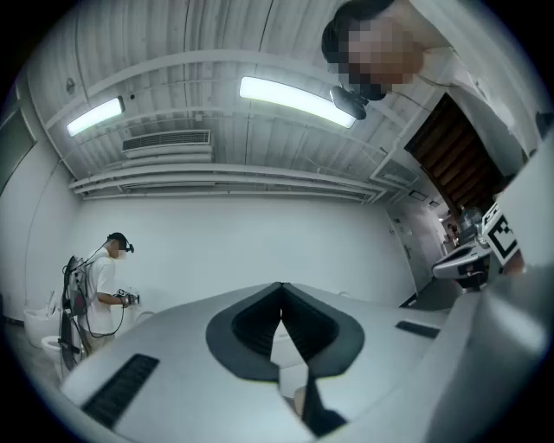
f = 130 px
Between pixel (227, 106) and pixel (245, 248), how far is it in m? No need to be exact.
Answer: 1.6 m
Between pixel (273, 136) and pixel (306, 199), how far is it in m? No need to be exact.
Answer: 1.1 m
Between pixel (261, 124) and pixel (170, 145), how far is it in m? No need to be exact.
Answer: 1.1 m
